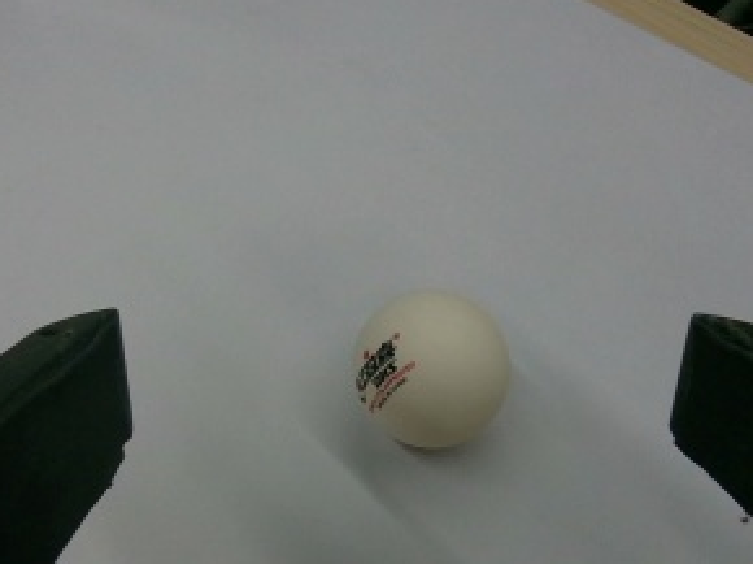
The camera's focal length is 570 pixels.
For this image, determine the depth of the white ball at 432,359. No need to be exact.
It's about 5 in away.
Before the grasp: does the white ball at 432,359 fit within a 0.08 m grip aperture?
yes
